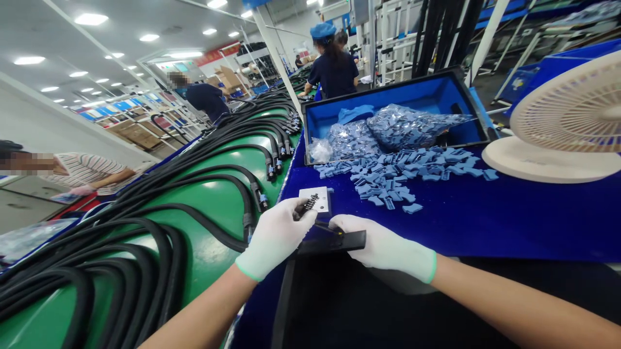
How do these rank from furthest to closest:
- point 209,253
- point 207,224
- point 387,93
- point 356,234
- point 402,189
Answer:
point 387,93 > point 207,224 > point 209,253 > point 402,189 > point 356,234

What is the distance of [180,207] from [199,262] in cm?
41.1

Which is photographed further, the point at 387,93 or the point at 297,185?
the point at 387,93

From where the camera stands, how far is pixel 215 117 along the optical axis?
2.141m

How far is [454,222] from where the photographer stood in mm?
348

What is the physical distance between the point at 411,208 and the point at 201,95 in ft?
8.426

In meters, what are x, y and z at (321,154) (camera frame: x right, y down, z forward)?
(0.026, -0.111, 0.638)

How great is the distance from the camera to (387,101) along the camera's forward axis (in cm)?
71.8

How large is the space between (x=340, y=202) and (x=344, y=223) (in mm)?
187

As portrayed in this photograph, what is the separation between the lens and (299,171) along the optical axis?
24.72 inches

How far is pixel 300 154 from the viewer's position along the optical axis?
30.26 inches

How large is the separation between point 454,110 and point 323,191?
0.674 meters

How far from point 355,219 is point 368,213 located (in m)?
0.148

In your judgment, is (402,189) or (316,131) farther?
(316,131)

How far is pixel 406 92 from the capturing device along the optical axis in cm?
68.3

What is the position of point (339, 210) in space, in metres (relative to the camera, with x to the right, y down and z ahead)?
(0.072, 0.140, 0.441)

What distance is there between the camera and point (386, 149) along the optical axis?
2.256 feet

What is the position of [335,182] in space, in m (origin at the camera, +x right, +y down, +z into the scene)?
(0.069, 0.037, 0.531)

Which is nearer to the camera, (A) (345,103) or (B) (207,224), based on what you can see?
(B) (207,224)

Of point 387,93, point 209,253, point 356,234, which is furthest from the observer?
point 387,93

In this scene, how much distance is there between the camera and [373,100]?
710mm

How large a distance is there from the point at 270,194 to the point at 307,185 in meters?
0.196

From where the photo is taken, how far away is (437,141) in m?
0.619
